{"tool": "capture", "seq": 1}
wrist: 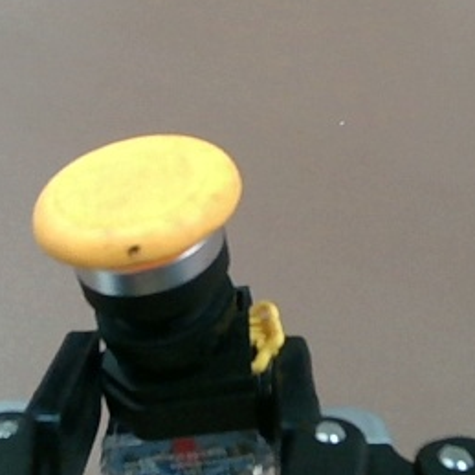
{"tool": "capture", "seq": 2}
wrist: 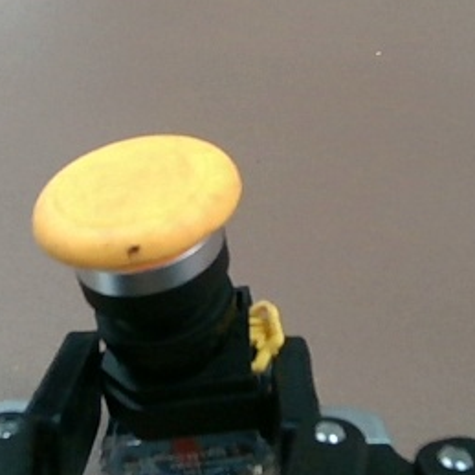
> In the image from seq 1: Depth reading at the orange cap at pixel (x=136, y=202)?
Approx. 0.126 m.
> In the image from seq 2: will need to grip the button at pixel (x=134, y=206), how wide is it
Approx. 0.038 m.
